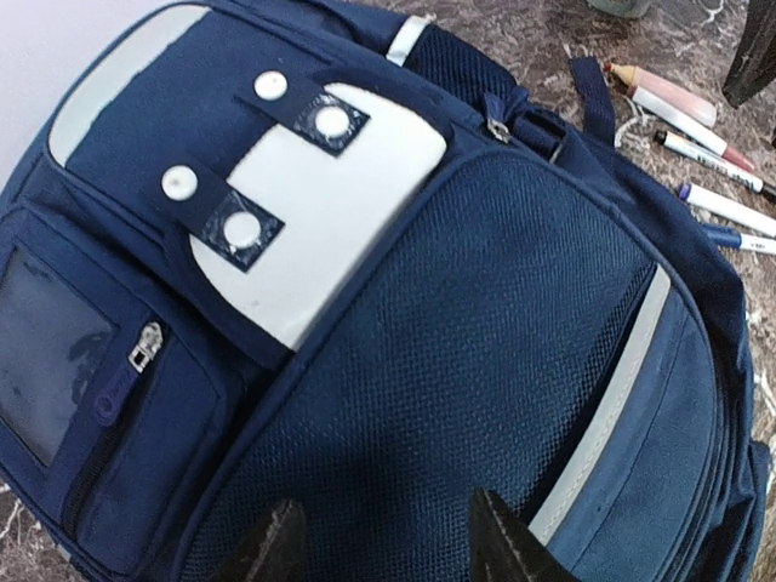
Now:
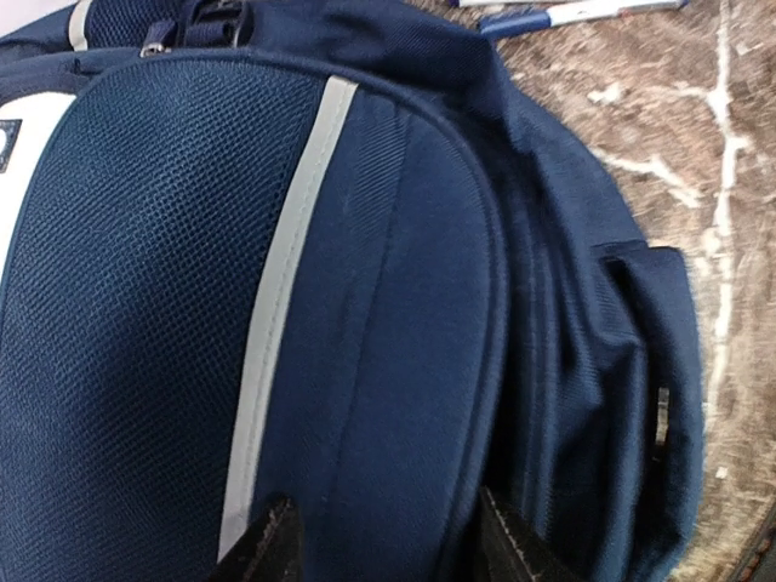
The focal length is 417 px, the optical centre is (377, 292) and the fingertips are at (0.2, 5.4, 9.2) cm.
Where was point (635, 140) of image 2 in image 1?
[758, 356]
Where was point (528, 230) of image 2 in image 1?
[722, 414]
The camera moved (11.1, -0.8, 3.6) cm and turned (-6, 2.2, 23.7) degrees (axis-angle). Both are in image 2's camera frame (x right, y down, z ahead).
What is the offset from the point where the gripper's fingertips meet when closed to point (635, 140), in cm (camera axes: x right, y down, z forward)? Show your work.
Same point in image 1: (758, 356)
Lens distortion: too large to triangulate
Depth ≈ 16.0 cm
Right of the camera ≈ 12.1 cm
Down from the camera ≈ -7.1 cm
From the fingertips = (right, down, depth) - fingertips = (12.1, -7.1, 16.0) - (0.2, 5.4, 9.2) = (11.9, -12.5, 6.8) cm
Would closing now pinch that exact spot? no
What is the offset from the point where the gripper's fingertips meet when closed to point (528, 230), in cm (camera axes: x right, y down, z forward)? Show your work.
Same point in image 1: (722, 414)
Lens distortion: too large to triangulate
Depth ≈ 10.1 cm
Right of the camera ≈ 3.8 cm
Down from the camera ≈ -1.6 cm
From the fingertips = (right, down, depth) - fingertips = (3.8, -1.6, 10.1) - (0.2, 5.4, 9.2) = (3.6, -7.0, 0.9) cm
Would closing now pinch that exact spot? no
